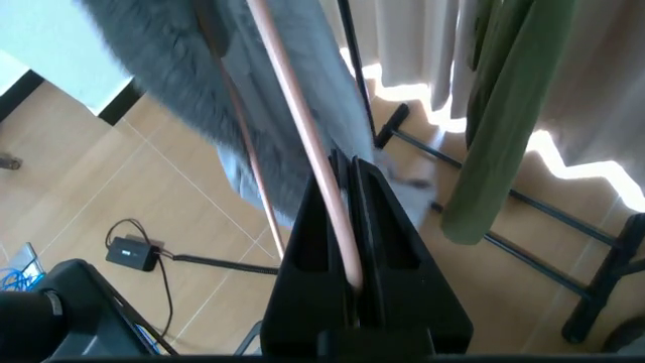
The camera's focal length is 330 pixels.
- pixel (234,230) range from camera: 123cm.
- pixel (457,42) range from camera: 82cm.
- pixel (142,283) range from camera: 126cm.
